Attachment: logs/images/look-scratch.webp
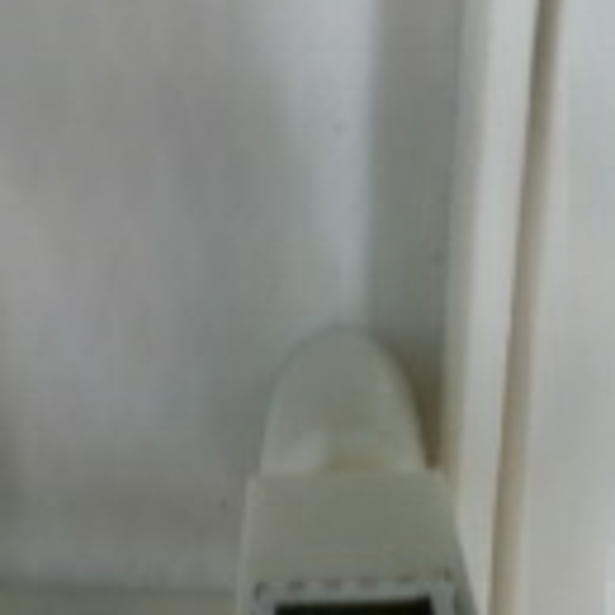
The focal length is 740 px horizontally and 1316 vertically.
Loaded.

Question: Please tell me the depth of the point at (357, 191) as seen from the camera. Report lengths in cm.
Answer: 14.1 cm

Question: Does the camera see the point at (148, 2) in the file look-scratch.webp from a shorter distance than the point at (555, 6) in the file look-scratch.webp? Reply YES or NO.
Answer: NO

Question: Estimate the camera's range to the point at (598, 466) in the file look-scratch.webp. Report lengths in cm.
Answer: 12.3 cm

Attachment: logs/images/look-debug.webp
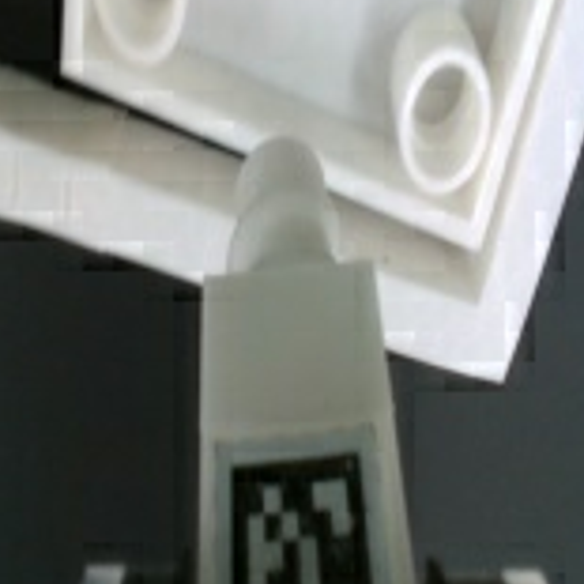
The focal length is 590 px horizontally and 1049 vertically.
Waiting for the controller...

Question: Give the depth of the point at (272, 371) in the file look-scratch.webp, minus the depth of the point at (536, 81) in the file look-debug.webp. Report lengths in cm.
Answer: -7.0 cm

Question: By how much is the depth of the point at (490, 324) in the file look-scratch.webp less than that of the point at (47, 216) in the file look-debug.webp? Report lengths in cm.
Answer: 11.6 cm

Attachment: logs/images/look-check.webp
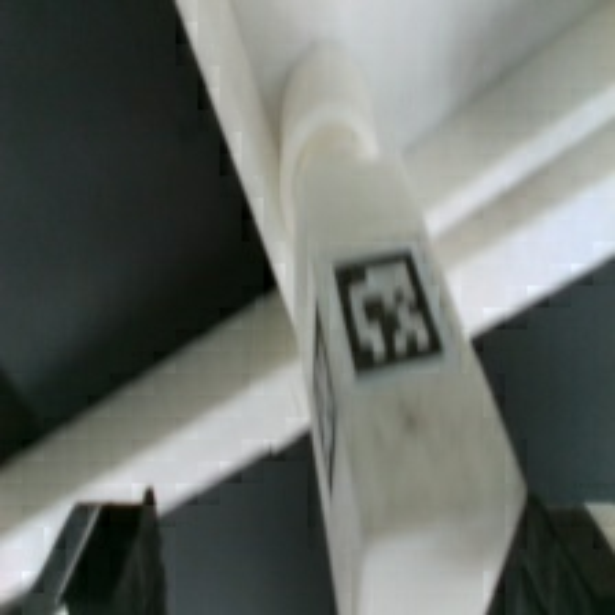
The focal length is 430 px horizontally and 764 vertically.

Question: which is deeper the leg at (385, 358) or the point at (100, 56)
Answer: The point at (100, 56)

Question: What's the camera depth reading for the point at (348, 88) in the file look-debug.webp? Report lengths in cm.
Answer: 24.4 cm

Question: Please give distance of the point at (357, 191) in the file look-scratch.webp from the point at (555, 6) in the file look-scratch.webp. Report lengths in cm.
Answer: 4.3 cm

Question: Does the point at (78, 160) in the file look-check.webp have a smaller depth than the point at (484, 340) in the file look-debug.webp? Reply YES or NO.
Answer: YES

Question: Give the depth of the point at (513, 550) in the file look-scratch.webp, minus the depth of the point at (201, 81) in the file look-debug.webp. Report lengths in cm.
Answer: -10.3 cm

